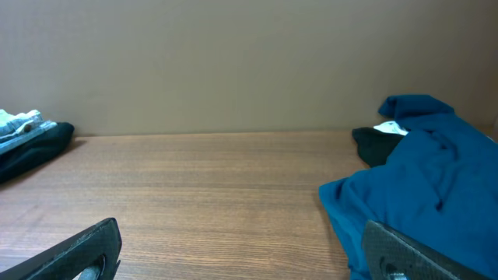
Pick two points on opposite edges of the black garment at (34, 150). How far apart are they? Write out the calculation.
Physical size: about 5.6 cm
Edge pixels: (29, 141), (41, 163)
Apparent size = sqrt((41 - 29)^2 + (163 - 141)^2) = 25 px
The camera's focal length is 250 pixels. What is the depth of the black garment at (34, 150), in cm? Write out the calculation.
Distance = focal length * physical size / apparent size = 250 * 5.6 / 25 = 56.0 cm
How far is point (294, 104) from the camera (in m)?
0.595
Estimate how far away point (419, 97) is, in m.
0.545
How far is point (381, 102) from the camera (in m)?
0.575
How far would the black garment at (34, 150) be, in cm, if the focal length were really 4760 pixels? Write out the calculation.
Distance = focal length * physical size / apparent size = 4760 * 5.6 / 25 = 1066.2 cm
